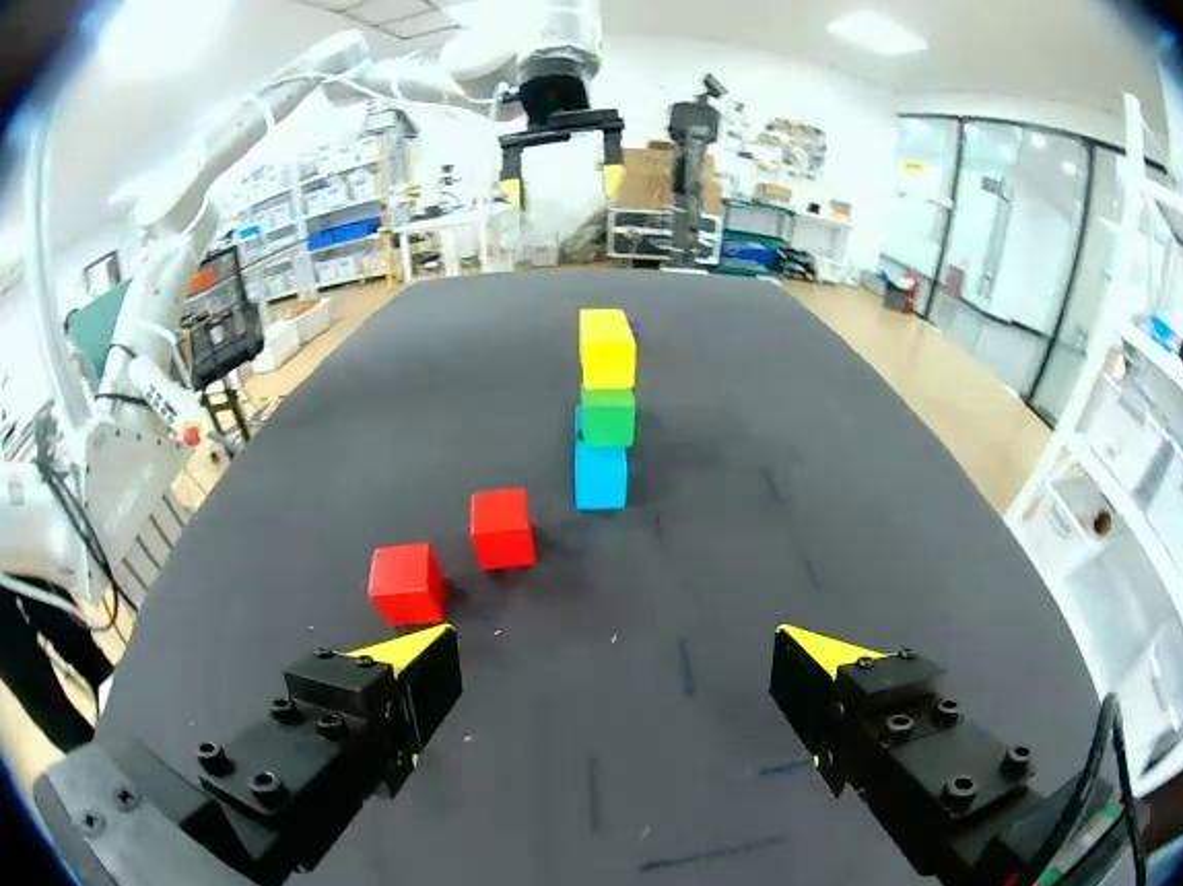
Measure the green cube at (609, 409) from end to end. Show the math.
True span: about 3.2 cm
Edge pixels: (609, 390), (609, 446)
Span in the image = 446 - 390 = 56 px
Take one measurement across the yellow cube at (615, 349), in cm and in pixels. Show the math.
True span: about 3.2 cm
Edge pixels: (580, 349), (635, 349)
Span in the image = 635 - 580 = 55 px
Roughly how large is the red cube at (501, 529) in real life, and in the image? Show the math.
True span: about 4.0 cm
Edge pixels: (496, 491), (506, 567)
Span in the image = sqrt((506 - 496)^2 + (567 - 491)^2) = 77 px
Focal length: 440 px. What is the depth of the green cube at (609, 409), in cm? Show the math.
Distance = focal length * true span / span in the image = 440 * 3.2 / 56 = 25.1 cm
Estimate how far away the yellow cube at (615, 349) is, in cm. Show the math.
Distance = focal length * true span / span in the image = 440 * 3.2 / 55 = 25.6 cm
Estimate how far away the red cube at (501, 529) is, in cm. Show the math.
Distance = focal length * true span / span in the image = 440 * 4.0 / 77 = 22.9 cm
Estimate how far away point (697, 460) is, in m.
0.305
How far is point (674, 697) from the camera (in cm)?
17.6
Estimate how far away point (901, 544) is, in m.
0.248
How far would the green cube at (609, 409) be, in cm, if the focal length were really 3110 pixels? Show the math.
Distance = focal length * true span / span in the image = 3110 * 3.2 / 56 = 177.7 cm
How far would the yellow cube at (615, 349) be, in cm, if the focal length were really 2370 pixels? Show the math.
Distance = focal length * true span / span in the image = 2370 * 3.2 / 55 = 137.9 cm
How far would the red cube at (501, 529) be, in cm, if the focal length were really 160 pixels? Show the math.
Distance = focal length * true span / span in the image = 160 * 4.0 / 77 = 8.3 cm
